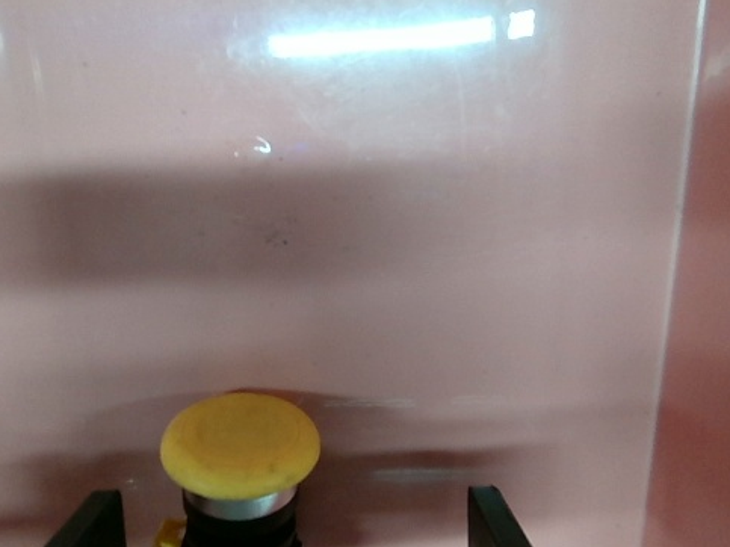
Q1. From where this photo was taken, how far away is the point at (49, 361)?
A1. 16 cm

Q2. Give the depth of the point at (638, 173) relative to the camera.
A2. 15 cm

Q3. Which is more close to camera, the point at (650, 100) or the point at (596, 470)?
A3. the point at (650, 100)

